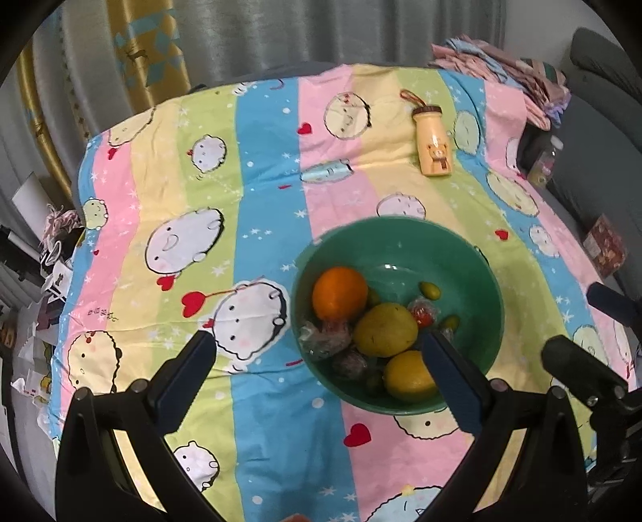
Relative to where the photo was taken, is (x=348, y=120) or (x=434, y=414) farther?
(x=348, y=120)

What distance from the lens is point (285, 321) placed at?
0.285 meters

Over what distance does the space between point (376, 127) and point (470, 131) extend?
25.3 centimetres

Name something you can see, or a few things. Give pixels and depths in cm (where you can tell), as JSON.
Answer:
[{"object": "yellow bear-print bottle", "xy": [431, 148], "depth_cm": 39.3}, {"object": "red box", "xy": [606, 245]}, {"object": "green bowl", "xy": [466, 277], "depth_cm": 24.6}]

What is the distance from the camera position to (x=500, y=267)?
11.80 inches

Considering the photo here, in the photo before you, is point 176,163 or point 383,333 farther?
point 176,163

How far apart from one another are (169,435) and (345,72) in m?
0.620

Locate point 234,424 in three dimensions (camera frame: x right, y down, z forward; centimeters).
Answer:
(-9.5, 17.5, 21.1)

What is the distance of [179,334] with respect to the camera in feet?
0.914

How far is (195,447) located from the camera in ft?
0.626

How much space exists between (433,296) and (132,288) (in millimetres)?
460

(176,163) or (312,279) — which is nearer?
(312,279)

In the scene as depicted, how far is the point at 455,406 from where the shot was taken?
0.233 feet

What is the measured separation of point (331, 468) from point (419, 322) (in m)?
0.180

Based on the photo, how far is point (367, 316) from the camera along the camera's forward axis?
0.771ft

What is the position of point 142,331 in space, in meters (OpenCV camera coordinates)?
(-0.262, 0.101, 0.278)

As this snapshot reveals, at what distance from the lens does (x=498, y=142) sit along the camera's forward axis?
459mm

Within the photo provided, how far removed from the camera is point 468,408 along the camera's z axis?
63 mm
